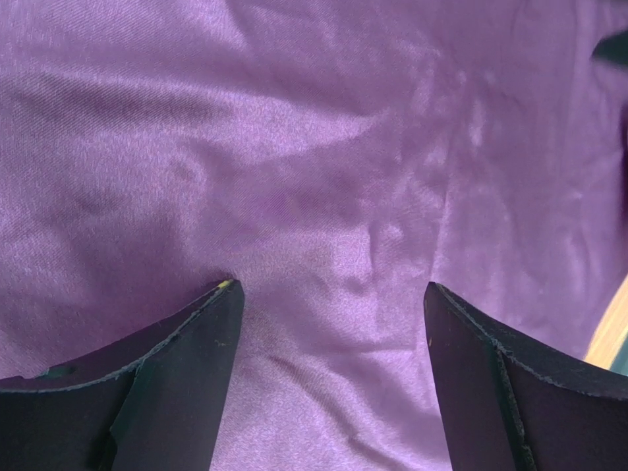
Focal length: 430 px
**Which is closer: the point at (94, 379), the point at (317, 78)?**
The point at (94, 379).

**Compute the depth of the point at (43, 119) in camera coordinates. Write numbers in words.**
Twelve centimetres.

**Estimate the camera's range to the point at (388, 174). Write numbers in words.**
Nineteen centimetres.

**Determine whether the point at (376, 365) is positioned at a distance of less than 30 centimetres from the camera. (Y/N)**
Y.

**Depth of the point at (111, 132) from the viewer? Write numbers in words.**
Thirteen centimetres.

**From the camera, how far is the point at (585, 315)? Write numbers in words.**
Thirty-two centimetres.

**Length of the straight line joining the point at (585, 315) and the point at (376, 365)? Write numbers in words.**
Twenty-two centimetres.

